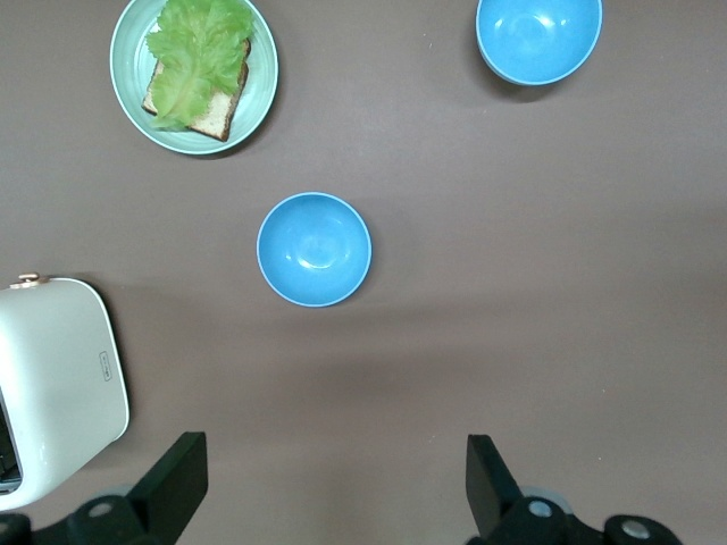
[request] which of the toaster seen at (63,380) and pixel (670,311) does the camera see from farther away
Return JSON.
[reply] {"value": "pixel (670,311)"}
